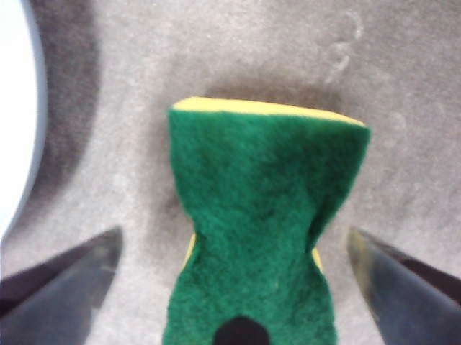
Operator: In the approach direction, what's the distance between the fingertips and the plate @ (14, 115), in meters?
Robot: roughly 0.015m
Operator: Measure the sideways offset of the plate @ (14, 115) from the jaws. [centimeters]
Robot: left: 8.9cm
